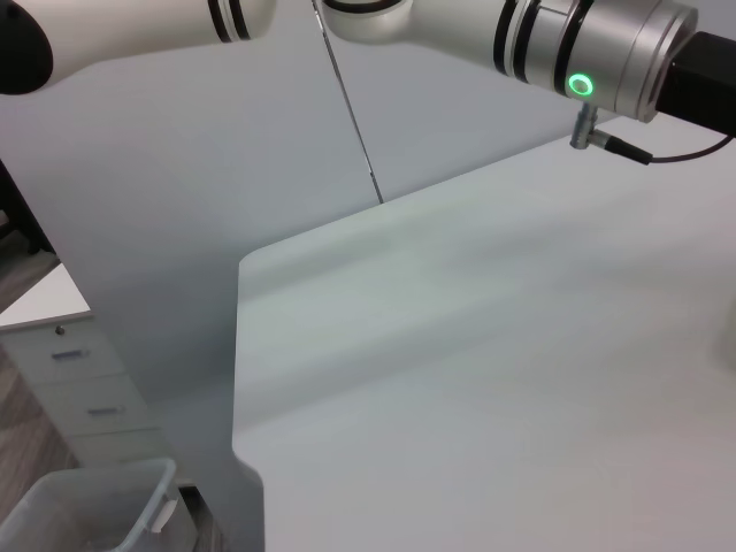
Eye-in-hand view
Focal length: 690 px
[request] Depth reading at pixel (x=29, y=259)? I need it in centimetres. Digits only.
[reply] 376.1
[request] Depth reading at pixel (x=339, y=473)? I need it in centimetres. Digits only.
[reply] 47.1
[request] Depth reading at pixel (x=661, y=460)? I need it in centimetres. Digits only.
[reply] 39.6
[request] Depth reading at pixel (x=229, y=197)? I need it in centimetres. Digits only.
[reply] 85.6
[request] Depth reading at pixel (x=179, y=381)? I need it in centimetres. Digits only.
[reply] 96.0
